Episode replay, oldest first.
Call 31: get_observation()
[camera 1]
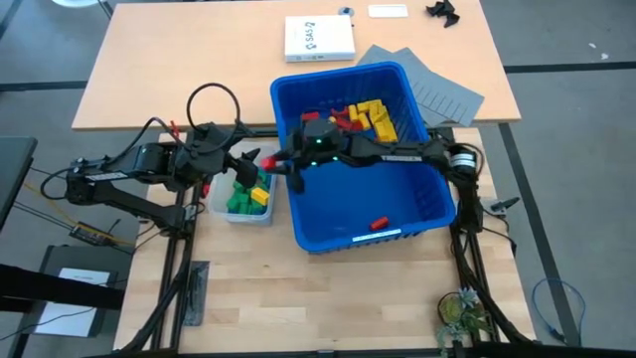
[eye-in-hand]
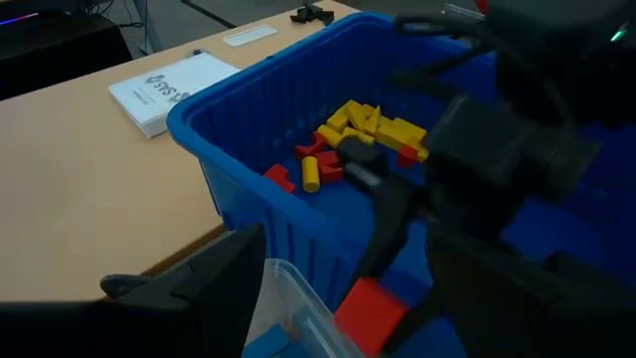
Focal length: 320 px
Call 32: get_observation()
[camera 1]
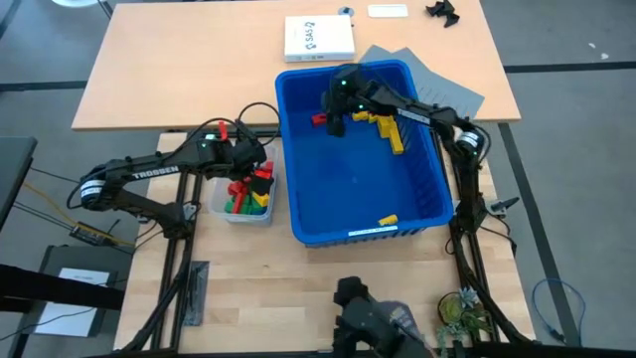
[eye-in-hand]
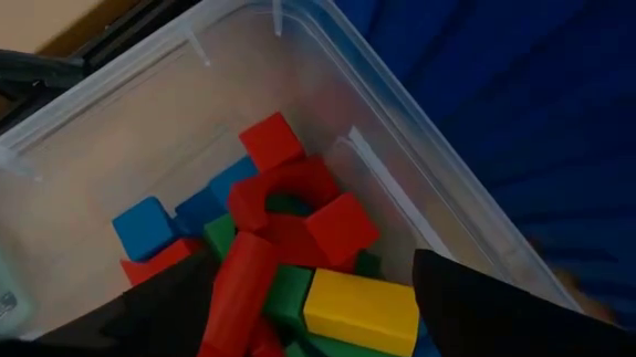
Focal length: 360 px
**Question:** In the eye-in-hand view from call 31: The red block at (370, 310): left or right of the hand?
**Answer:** right

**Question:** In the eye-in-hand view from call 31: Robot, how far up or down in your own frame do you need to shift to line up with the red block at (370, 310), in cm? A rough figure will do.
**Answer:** down: 8 centimeters

